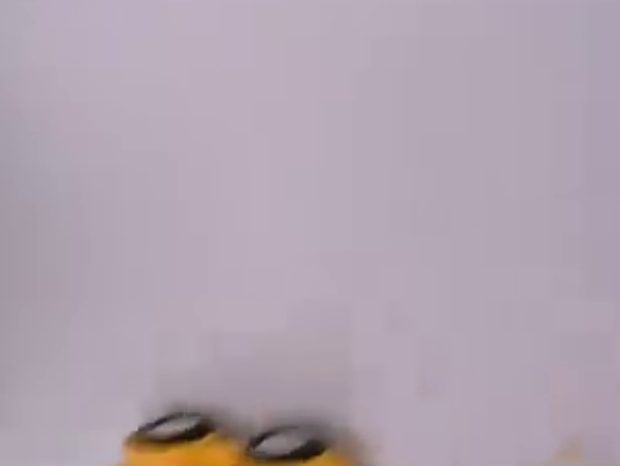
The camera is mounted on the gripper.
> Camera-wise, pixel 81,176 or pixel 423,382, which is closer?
pixel 423,382
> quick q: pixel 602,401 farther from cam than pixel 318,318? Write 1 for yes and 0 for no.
0
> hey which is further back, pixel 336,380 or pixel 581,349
pixel 336,380
